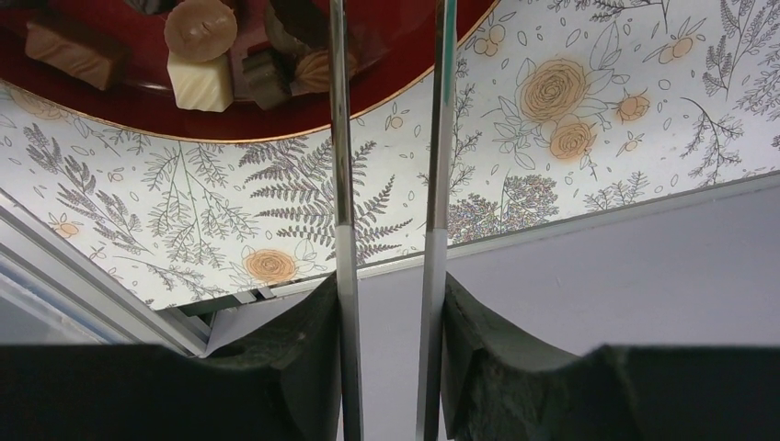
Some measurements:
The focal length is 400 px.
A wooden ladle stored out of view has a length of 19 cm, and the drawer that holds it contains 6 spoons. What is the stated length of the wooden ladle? The stated length of the wooden ladle is 19 cm.
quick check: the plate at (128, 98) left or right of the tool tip left
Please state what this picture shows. The picture shows a gripper's two long metallic fingers in front of a surface with a botanical print, with part of a red dish holding chocolate-like pieces at the top.
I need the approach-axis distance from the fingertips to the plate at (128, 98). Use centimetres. about 9.6cm
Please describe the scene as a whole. A dark red dish with brown and cream-coloured confections rests on a white surface decorated with flowers and foliage. Two long, shiny gripper fingers extend up the middle of the view from black mounts at the bottom. A plain, pale surface is visible beyond the edge of the decorated one.
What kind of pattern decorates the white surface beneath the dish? Flowers, ferns and leafy sprigs
